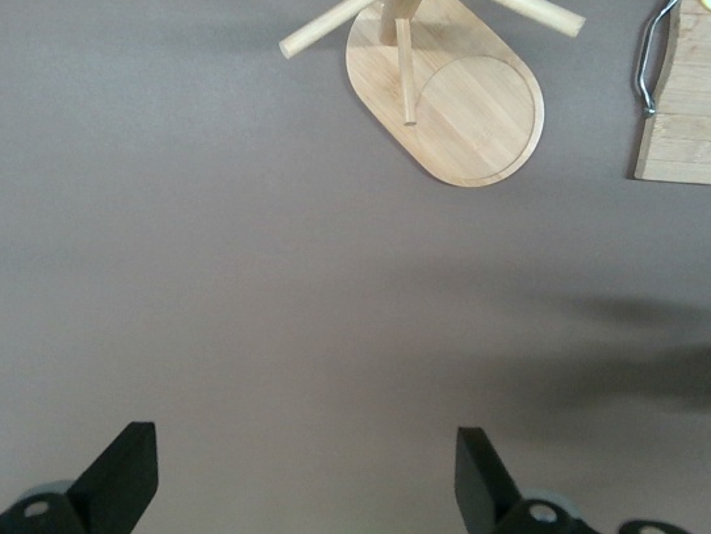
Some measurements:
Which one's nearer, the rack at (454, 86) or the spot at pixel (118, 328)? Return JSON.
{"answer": "rack at (454, 86)"}

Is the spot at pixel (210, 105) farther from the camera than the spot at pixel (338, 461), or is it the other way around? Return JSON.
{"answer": "spot at pixel (338, 461)"}

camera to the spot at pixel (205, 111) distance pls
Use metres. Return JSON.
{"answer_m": 0.514}

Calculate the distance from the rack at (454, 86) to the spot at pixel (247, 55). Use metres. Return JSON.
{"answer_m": 0.207}

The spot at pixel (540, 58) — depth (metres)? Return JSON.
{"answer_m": 0.504}

